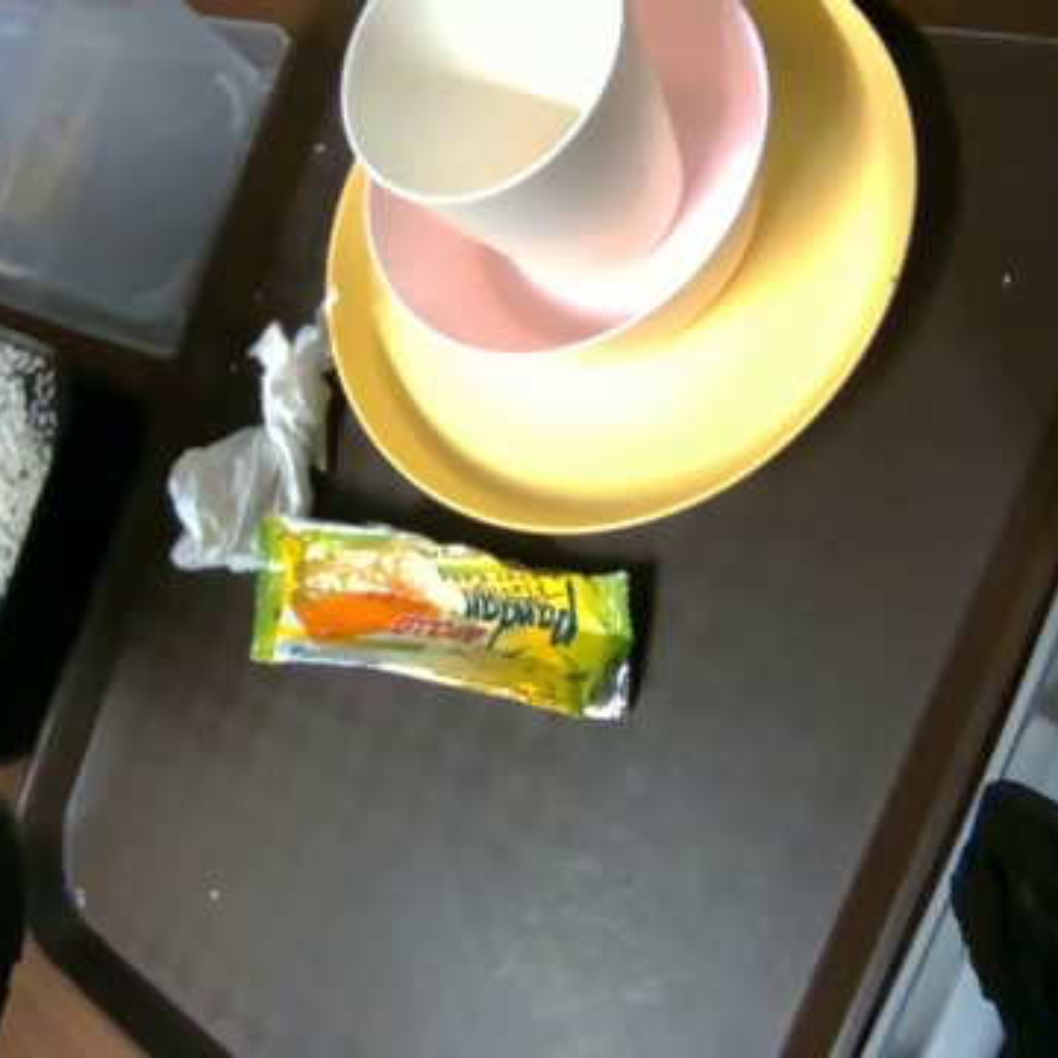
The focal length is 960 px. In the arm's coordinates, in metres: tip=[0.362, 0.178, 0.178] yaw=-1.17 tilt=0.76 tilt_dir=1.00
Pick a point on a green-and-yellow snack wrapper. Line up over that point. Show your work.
Green-and-yellow snack wrapper: at (442, 615)
Where the gripper would land: (803, 765)
Gap right in the picture: about -0.107 m
Gap up in the picture: about 0.042 m
Picture right, in the arm's axes = (cos(yaw), sin(yaw)) = (cos(-1.17), sin(-1.17)) = (0.390, -0.921)
Picture up, in the arm's axes = (-sin(yaw), cos(yaw)) = (0.921, 0.390)
Move = gap right * picture right + gap up * picture up = -0.107 * (0.390, -0.921) + 0.042 * (0.921, 0.390) = (-0.003, 0.115) m
Target = tip + move = (0.362, 0.178) + (-0.003, 0.115) = (0.359, 0.293) m
Distance to move = sqrt((-0.003)^2 + 0.115^2) = 0.115 m
Already lined up (within 0.02 m)? 0.115 >= 0.02, so no
